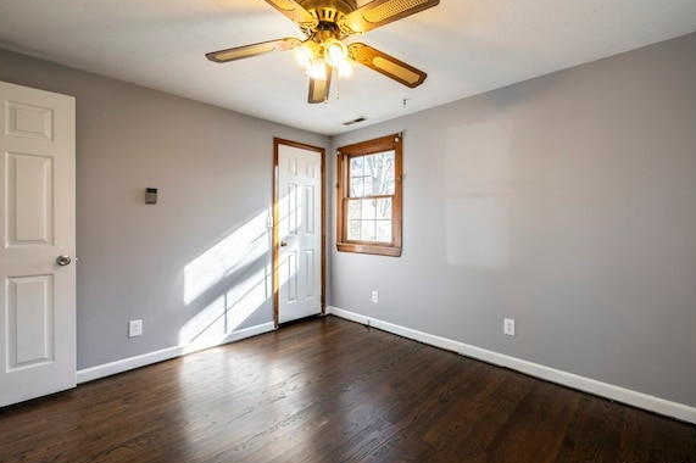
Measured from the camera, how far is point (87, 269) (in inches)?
101

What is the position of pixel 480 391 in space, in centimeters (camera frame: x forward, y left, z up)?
(236, -98, -117)

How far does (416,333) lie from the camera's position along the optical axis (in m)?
3.35

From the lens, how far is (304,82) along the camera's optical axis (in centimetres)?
261

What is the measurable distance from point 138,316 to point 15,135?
1531 mm

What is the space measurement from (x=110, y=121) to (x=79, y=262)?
1.13 m

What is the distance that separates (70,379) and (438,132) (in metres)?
3.59

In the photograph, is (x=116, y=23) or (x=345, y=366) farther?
(x=345, y=366)

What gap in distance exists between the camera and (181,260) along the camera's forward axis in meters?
3.01

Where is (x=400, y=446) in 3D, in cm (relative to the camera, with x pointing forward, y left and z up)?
(180, -29, -118)

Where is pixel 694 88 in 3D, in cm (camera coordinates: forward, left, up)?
(187, -212, 88)

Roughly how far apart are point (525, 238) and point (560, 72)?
1.29m

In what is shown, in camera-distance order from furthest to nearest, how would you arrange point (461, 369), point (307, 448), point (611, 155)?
point (461, 369) → point (611, 155) → point (307, 448)

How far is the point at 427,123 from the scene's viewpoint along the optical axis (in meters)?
3.20

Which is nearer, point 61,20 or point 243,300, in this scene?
point 61,20

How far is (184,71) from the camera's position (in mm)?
2465

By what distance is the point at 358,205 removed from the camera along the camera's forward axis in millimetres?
3984

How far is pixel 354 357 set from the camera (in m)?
2.94

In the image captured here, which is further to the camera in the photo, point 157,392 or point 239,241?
point 239,241

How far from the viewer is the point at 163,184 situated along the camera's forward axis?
2900mm

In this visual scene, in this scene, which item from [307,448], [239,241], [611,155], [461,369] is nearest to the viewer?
[307,448]

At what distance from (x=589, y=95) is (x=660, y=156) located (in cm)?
62

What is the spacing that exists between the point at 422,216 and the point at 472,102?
1153 mm
